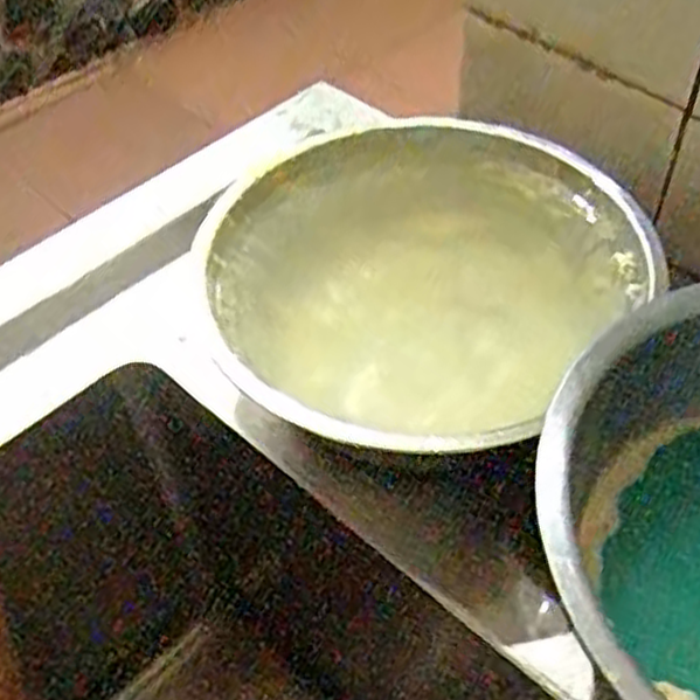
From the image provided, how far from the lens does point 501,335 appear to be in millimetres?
439

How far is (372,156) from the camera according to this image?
1.635ft

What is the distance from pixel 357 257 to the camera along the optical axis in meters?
0.469

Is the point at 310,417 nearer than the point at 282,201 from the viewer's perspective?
Yes

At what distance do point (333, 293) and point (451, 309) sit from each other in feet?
0.196

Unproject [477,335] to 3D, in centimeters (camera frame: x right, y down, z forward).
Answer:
(6.2, -0.7, 44.2)

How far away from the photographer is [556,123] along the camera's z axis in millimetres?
538

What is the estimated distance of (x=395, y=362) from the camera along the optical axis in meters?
0.431

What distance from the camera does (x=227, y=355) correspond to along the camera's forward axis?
386 mm

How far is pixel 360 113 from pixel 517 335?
0.211 meters

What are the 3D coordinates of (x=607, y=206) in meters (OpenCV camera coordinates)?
(0.127, -0.071, 0.446)

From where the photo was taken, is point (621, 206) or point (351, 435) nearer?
point (351, 435)

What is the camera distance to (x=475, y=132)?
476mm

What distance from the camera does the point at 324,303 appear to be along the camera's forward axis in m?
0.450

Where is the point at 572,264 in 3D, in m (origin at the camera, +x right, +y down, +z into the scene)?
(0.108, -0.042, 0.439)

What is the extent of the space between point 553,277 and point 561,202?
0.043 m

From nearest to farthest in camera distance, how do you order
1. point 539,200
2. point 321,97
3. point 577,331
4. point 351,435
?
point 351,435
point 577,331
point 539,200
point 321,97

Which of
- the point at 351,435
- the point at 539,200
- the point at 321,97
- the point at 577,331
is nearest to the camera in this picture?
the point at 351,435

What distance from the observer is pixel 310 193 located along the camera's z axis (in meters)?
0.485

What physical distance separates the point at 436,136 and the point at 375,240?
0.068 m

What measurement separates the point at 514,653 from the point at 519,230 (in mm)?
210

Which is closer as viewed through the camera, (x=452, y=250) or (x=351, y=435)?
(x=351, y=435)

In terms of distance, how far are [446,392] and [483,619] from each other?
104mm
